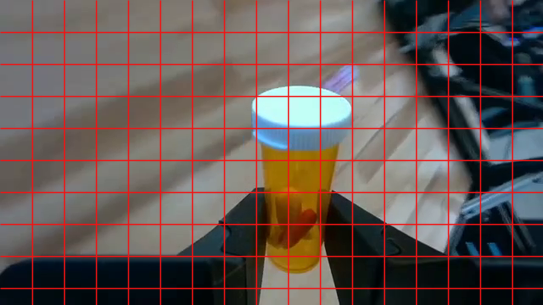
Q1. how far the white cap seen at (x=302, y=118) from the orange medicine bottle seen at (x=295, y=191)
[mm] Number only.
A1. 22

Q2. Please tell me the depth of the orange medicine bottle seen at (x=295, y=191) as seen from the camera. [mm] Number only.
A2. 82

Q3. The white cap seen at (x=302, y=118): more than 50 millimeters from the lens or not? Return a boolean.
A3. True

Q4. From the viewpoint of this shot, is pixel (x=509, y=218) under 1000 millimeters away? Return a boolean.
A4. True

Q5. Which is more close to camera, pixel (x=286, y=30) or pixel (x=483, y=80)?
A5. pixel (x=286, y=30)

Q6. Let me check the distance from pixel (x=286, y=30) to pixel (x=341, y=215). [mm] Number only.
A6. 326

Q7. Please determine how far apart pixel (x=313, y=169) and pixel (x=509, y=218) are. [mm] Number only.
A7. 703

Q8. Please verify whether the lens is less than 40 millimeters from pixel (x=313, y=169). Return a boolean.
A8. False

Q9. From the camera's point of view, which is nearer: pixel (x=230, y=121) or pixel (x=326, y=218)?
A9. pixel (x=326, y=218)

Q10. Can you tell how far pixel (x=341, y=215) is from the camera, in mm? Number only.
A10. 82

